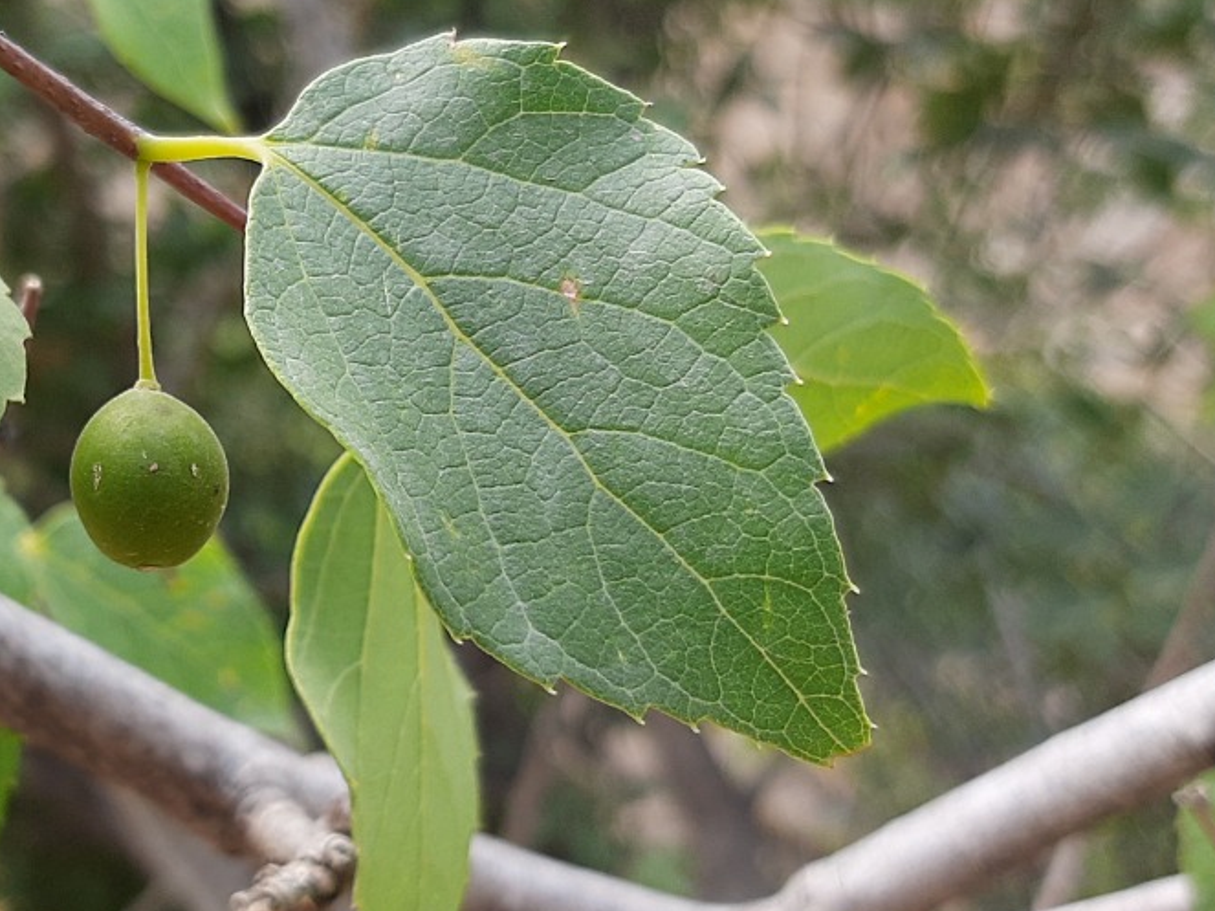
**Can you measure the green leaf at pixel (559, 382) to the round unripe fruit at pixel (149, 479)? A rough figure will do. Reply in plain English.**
Estimated: 24mm.

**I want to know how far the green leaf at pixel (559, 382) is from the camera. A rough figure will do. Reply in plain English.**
The depth is 106mm.

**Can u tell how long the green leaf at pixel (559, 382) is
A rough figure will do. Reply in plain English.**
38mm.

